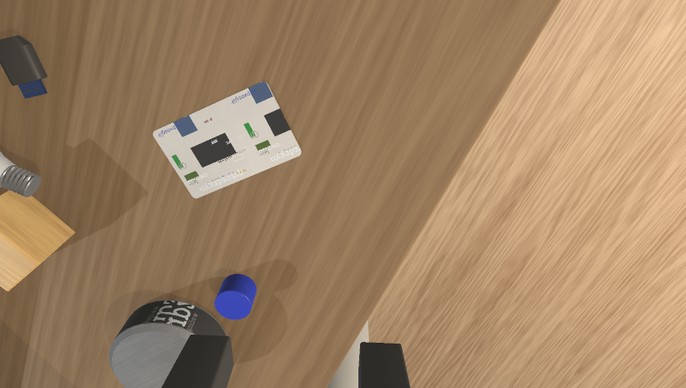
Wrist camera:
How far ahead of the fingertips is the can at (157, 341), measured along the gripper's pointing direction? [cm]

The can at (157, 341) lies ahead of the gripper tips, along the gripper axis, by 16.7 cm.

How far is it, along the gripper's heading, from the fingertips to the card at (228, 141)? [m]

The card at (228, 141) lies ahead of the gripper tips, along the gripper axis, by 0.207 m.

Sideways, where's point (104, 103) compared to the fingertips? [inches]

Measured left/right from the fingertips, point (104, 103) sits 5.9 in to the left.

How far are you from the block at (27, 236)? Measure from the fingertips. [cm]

Measured at the fingertips, my distance to the block at (27, 236) is 28.0 cm.

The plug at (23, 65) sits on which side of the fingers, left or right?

Measured against the claw, the plug at (23, 65) lies left.

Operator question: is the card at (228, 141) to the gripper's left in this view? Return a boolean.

true

